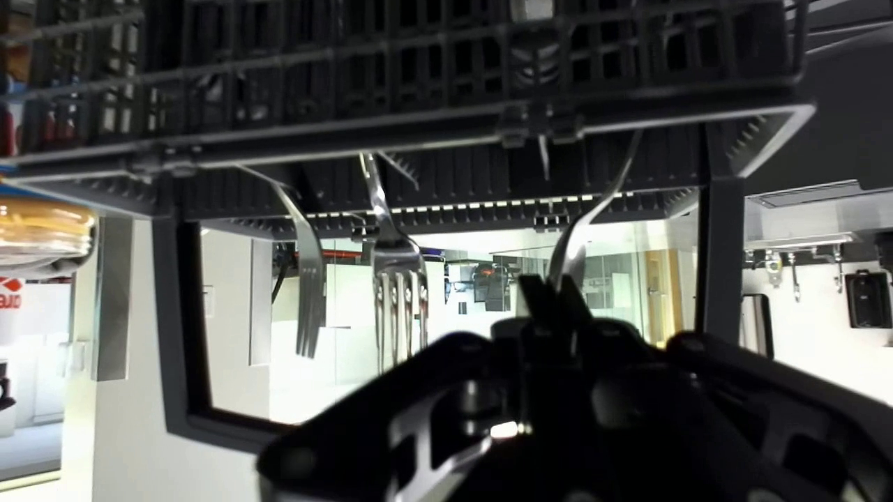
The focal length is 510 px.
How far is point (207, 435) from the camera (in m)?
0.203
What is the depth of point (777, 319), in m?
2.819
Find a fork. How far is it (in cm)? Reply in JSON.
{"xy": [398, 262], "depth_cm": 21.3}
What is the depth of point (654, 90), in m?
0.114
